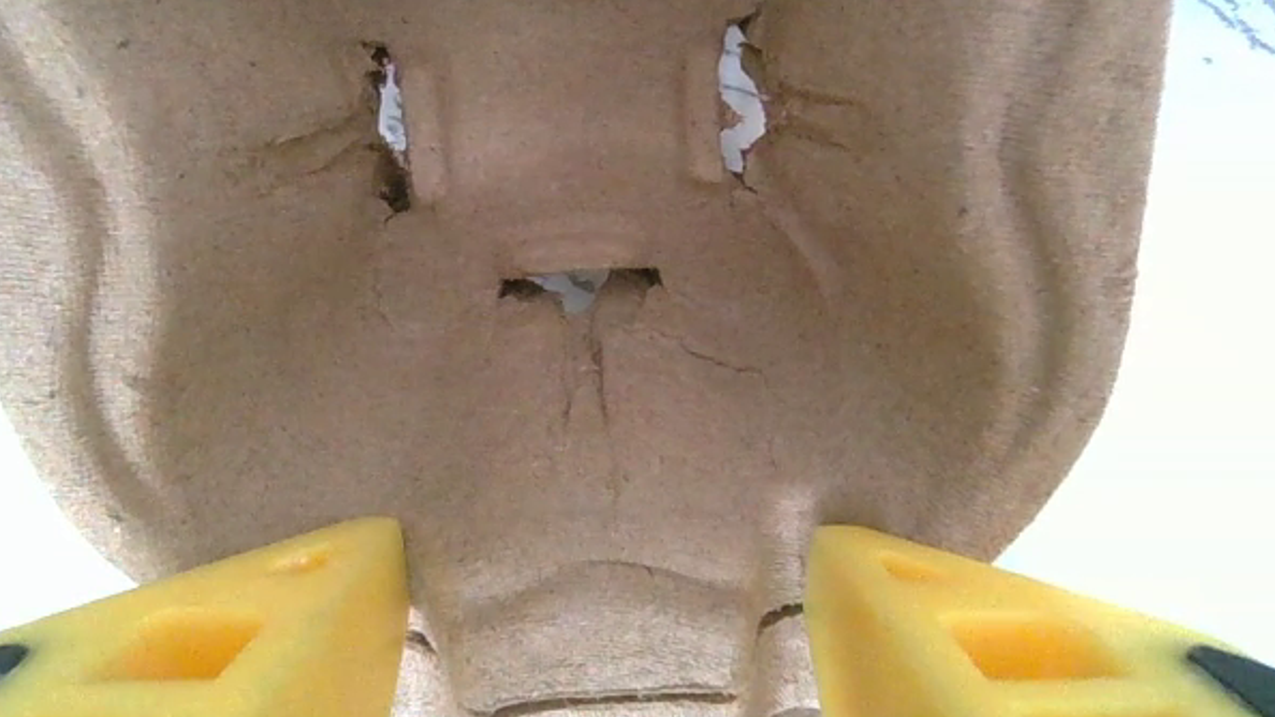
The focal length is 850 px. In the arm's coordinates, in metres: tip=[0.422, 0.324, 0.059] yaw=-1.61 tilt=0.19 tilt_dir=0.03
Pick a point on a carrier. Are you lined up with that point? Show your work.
Carrier: at (561, 147)
Where the gripper would land: (608, 562)
Offset right in the picture ≈ -0.007 m
Offset up in the picture ≈ 0.042 m
Picture right, in the arm's axes = (cos(yaw), sin(yaw)) = (cos(-1.61), sin(-1.61)) = (-0.039, -0.999)
Picture up, in the arm's axes = (-sin(yaw), cos(yaw)) = (0.999, -0.039)
Move = offset right · picture right + offset up · picture up = -0.007 · (-0.039, -0.999) + 0.042 · (0.999, -0.039) = (0.042, 0.005) m
New position = tip + move = (0.422, 0.324) + (0.042, 0.005) = (0.464, 0.329) m
Distance to move = √(0.042² + 0.005²) = 0.042 m
Lined up (within 0.02 m)? 0.042 ≥ 0.02, so no
